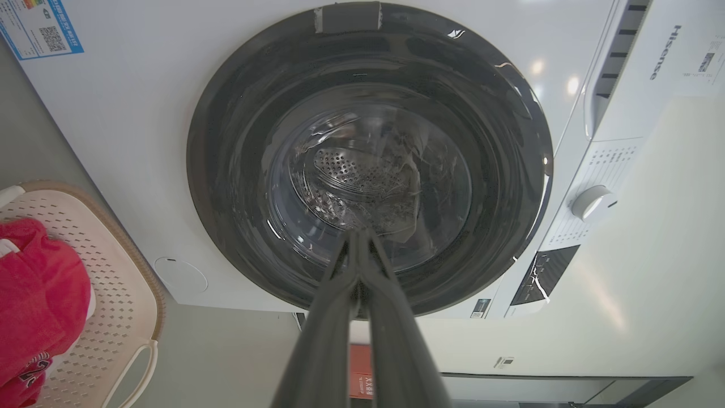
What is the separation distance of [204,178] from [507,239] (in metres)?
0.43

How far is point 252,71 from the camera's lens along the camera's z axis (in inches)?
11.71

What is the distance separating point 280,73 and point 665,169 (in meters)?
0.64

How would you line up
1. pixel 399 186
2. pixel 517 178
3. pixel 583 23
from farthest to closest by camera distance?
1. pixel 399 186
2. pixel 517 178
3. pixel 583 23

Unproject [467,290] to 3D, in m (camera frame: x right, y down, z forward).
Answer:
(0.174, 0.157, 0.459)

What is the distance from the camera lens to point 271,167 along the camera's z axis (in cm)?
38.9

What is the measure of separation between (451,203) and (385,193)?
0.10 meters

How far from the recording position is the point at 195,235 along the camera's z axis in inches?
19.24

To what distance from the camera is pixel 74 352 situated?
15.06 inches

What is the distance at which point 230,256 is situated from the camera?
45.0 cm

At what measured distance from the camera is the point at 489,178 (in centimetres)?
36.7

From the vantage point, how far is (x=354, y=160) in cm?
42.4

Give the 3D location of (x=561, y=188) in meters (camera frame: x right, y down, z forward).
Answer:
(0.288, -0.011, 0.396)

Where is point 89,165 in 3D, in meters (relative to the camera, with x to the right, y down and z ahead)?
(-0.432, -0.049, 0.421)

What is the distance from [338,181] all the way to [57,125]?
0.43 metres

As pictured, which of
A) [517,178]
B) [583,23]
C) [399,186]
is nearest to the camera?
[583,23]

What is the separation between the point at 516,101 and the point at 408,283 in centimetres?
32.6

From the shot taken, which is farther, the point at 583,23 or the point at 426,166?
the point at 426,166

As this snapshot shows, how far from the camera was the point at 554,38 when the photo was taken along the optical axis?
0.28 meters

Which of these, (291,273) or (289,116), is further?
(291,273)

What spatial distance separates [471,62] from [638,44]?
180 millimetres

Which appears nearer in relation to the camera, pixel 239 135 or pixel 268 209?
pixel 239 135

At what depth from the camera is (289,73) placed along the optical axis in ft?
0.99
